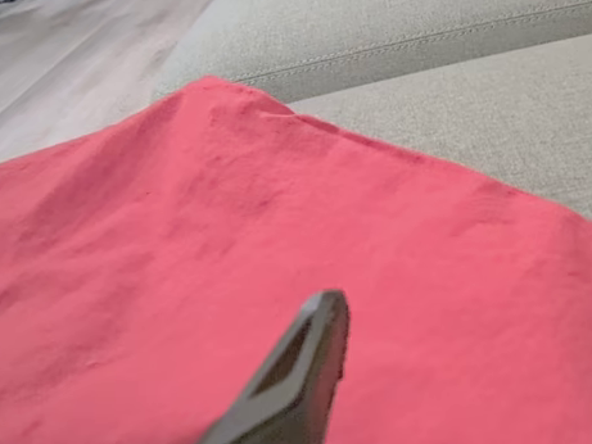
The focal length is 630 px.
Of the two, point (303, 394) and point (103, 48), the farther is point (103, 48).
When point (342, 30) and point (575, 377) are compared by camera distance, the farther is point (342, 30).
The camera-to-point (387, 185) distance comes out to 9 inches.
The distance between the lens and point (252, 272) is 9 inches.
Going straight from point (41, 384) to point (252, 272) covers 3 inches.
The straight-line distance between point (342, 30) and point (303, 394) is 22 inches.
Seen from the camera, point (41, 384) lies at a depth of 8 inches.
